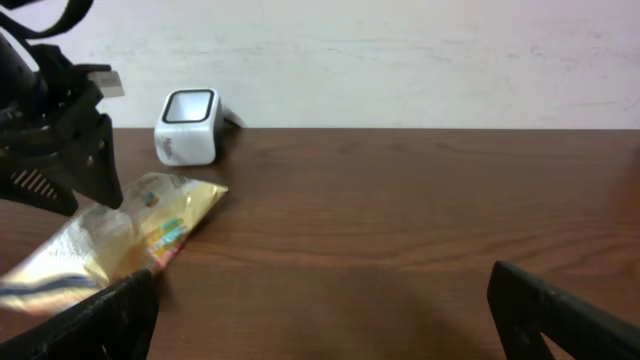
how far left or right do the fingers have to go to be in line with the packet
192 millimetres to the left

Would the hand remain short of the packet following a 100 millimetres forward move along its axis?
yes

